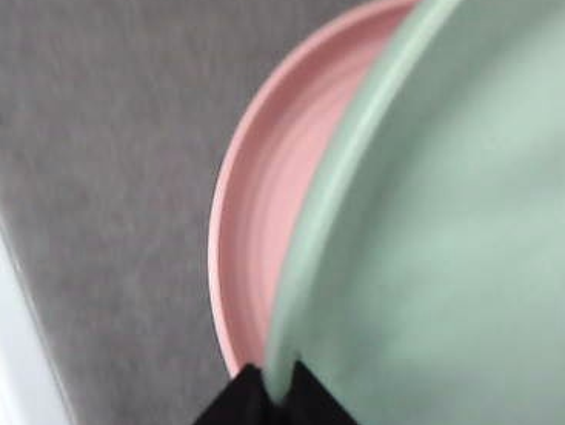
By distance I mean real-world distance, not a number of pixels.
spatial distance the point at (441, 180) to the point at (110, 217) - 15.0 centimeters
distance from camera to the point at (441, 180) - 13.5 centimeters
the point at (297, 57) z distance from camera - 23.3 centimeters
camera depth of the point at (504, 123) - 13.8 centimeters
